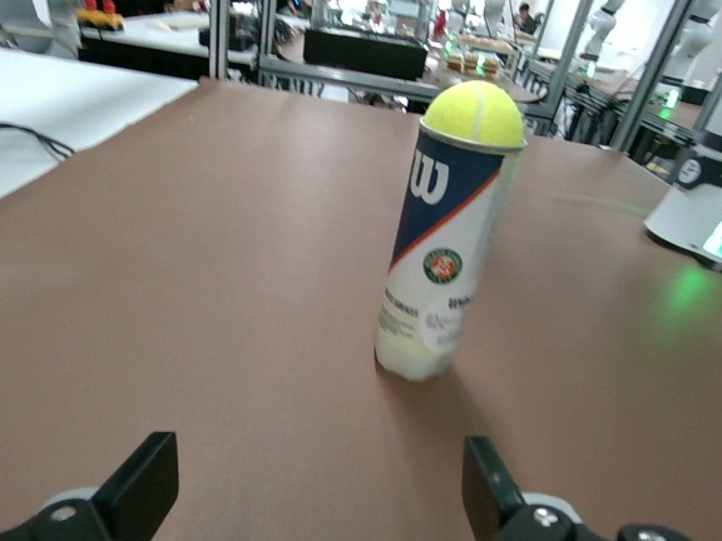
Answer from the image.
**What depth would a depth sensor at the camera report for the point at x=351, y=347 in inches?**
17.8 inches

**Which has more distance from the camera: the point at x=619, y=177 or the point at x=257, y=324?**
the point at x=619, y=177

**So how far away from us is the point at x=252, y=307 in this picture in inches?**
18.9 inches

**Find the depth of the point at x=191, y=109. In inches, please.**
42.0 inches

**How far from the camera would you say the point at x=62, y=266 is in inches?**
19.1 inches

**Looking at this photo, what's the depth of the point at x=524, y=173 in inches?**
41.8 inches

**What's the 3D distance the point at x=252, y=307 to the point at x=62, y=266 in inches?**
7.9 inches

